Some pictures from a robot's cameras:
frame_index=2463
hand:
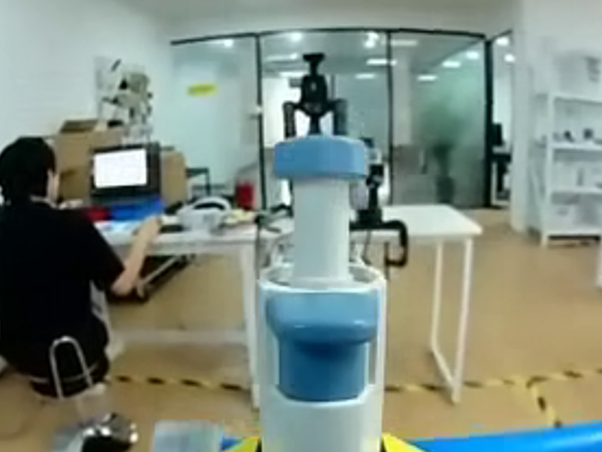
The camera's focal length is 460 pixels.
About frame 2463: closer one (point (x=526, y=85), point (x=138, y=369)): Point (x=138, y=369).
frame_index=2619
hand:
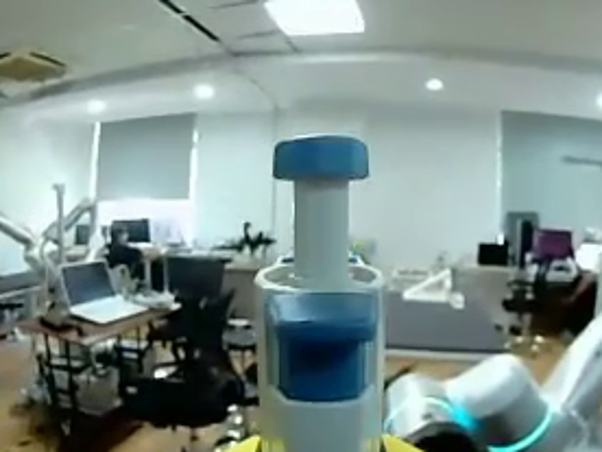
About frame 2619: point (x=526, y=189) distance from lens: 16.2 feet.
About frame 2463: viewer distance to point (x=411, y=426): 5.3 feet.
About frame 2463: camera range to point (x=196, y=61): 18.2 feet.
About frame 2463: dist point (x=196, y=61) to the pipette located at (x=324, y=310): 19.7 feet.
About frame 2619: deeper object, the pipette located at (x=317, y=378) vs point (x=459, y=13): Point (x=459, y=13).
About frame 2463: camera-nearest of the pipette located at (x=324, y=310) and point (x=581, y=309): The pipette located at (x=324, y=310).
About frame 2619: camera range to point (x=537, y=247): 15.2 feet.
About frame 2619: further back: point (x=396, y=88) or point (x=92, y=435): Point (x=396, y=88).
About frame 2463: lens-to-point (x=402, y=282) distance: 10.4 feet.
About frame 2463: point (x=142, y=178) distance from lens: 6.3 feet.
